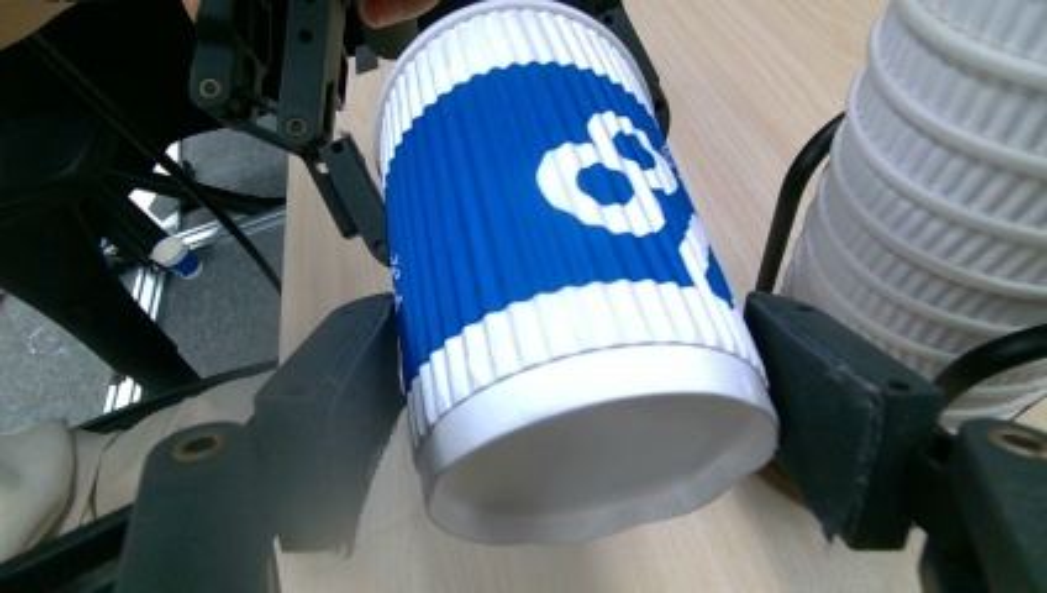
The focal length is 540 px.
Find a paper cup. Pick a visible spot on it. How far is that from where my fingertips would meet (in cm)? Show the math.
Where the fingertips would meet: pixel (565, 327), depth ≈ 11.2 cm
Paper cup: pixel (593, 418), depth ≈ 6.6 cm
Ahead = object depth − fingertip depth = 6.6 − 11.2 = -4.6 cm
Right of the fingertips ≈ 0.0 cm
Down from the fingertips ≈ 0.9 cm
Total distance = √(ahead² + right² + down²) = √((-4.6)² + 0.0² + 0.9²) = 4.7 cm
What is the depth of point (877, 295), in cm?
13.7
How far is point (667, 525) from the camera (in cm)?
22.2
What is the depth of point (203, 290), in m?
1.27
